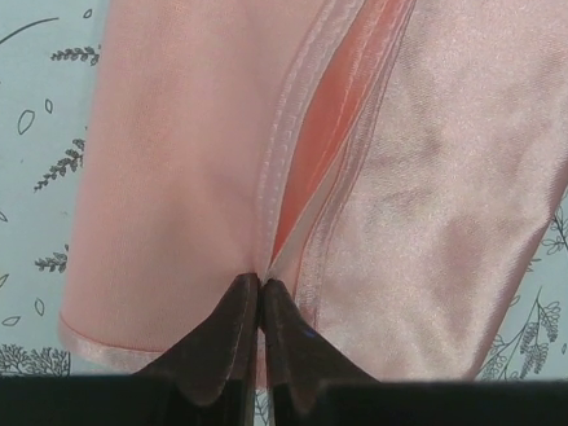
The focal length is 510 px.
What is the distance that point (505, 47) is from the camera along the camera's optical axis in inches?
6.57

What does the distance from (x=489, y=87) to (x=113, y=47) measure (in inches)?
4.71

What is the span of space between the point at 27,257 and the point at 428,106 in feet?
0.48

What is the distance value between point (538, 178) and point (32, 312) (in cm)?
18.9

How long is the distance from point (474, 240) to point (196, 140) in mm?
107

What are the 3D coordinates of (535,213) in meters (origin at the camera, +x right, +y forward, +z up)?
(0.092, 0.188, 0.000)

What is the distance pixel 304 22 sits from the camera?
0.14m

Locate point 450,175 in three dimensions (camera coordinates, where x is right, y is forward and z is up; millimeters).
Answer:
(58, 178, 13)

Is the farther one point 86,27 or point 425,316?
point 425,316

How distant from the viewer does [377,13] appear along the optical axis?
143 millimetres

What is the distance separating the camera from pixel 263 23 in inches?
5.64

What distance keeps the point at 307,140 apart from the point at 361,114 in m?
0.02

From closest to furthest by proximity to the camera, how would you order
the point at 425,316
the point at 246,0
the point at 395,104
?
the point at 246,0 < the point at 395,104 < the point at 425,316

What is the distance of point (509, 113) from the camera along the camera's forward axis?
17.4 centimetres

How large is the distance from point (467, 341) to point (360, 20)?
12.9 centimetres

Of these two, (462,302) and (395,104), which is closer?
(395,104)

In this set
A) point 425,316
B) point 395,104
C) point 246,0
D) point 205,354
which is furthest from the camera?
point 425,316

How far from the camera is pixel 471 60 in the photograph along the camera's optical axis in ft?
0.55

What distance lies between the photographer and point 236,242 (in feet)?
0.51

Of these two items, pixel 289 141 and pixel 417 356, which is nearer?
pixel 289 141

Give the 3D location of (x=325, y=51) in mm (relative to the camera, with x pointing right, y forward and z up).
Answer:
(11, 143, 45)

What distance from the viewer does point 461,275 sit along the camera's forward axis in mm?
191

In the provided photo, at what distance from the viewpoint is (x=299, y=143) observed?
0.491 feet
